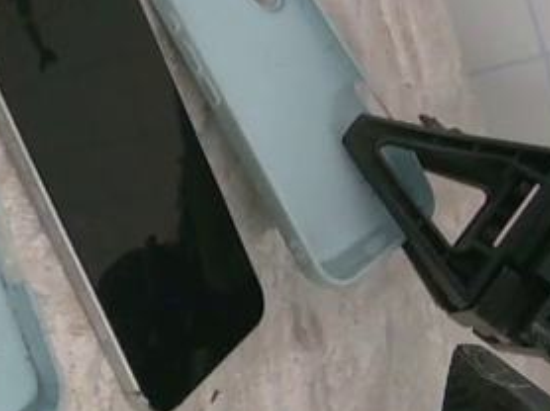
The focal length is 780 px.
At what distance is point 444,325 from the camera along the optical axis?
422mm

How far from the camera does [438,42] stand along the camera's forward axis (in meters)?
0.470

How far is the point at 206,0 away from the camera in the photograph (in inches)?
12.01

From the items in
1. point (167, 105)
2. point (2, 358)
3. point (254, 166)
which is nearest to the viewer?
point (2, 358)

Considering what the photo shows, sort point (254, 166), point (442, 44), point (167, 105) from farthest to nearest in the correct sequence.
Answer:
point (442, 44), point (254, 166), point (167, 105)

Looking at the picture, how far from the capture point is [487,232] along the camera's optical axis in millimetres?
287

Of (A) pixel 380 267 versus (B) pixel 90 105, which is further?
(A) pixel 380 267

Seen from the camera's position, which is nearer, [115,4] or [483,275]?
[115,4]

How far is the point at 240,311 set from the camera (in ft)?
0.956

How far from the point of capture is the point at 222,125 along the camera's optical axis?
29.3 cm

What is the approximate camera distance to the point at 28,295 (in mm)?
225

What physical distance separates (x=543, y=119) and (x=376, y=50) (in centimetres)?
19.6

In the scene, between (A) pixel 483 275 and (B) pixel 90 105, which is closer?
(B) pixel 90 105

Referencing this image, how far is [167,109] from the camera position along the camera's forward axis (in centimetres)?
27.1

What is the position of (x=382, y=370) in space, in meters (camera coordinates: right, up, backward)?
(0.048, -0.075, -0.372)

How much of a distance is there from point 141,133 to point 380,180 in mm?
97

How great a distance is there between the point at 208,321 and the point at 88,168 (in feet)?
0.236

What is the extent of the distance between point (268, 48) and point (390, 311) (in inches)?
5.62

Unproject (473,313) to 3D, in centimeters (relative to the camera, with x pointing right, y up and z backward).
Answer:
(6.7, -3.6, -27.8)

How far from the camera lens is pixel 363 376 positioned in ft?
1.175

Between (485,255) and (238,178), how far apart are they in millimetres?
97

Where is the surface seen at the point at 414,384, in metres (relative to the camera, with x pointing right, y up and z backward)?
(0.066, -0.085, -0.391)
